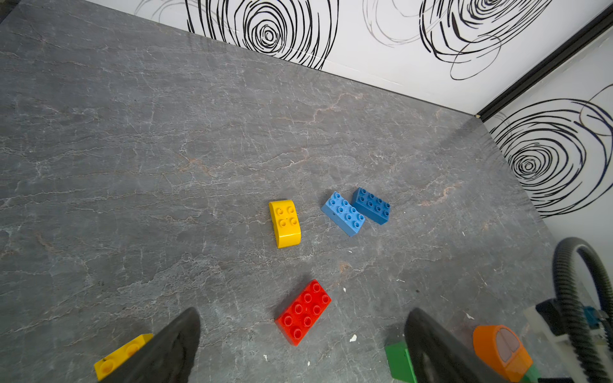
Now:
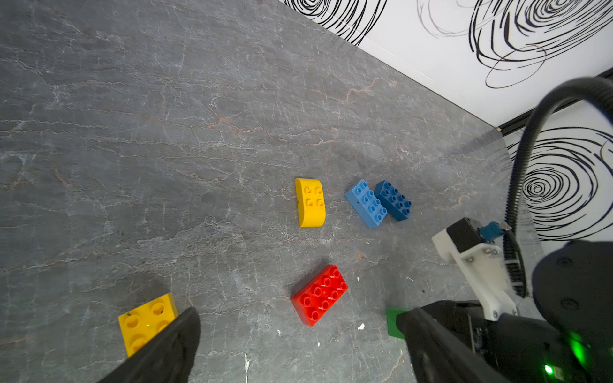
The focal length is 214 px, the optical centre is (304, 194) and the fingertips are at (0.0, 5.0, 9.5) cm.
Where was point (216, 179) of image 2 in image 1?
[190, 217]
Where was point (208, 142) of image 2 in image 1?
[180, 184]
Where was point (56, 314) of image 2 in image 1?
[41, 371]
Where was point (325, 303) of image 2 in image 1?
[308, 320]
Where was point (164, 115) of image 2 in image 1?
[137, 168]
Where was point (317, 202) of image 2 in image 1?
[290, 221]
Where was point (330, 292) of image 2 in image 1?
[312, 308]
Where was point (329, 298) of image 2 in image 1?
[311, 314]
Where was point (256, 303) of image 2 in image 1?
[239, 331]
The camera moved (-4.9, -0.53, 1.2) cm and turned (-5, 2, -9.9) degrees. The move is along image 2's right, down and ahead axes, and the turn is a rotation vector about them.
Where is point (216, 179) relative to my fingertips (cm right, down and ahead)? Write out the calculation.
Same point in image 1: (190, 217)
Lens distortion: small
With the camera's turn undone = (190, 217) rotated by (5, -2, 9.9) degrees = (180, 178)
Disparity in x = 180 − 216 = -36 px
Pixels from centre = 180 − 304 = -124 px
Depth = (focal length × move right − pixels from centre × move ahead) / disparity = (214 × (-4.9) − (-124) × 1.2) / (-36) = (-1048.6 − (-148.8)) / (-36) = -899.8 / (-36) = 25.0 cm
Right of the camera ≈ -10.3 cm
Down from the camera ≈ -1.6 cm
Offset = (right, down, depth) − fingertips = (-10.3, -1.6, 25.0) − (0.0, 5.0, 9.5) = (-10.3, -6.6, 15.5) cm
Between the fingers? no
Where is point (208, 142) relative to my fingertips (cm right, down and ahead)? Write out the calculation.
Same point in image 1: (180, 184)
Lens distortion: small
With the camera's turn undone = (180, 184) rotated by (5, -2, 9.9) degrees = (174, 142)
Disparity in x = 174 − 208 = -34 px
Pixels from centre = 174 − 304 = -130 px
Depth = (focal length × move right − pixels from centre × move ahead) / disparity = (214 × (-4.9) − (-130) × 1.2) / (-34) = (-1048.6 − (-156)) / (-34) = -892.6 / (-34) = 26.3 cm
Right of the camera ≈ -11.8 cm
Down from the camera ≈ -6.0 cm
Offset = (right, down, depth) − fingertips = (-11.8, -6.0, 26.3) − (0.0, 5.0, 9.5) = (-11.8, -11.0, 16.8) cm
Between the fingers? no
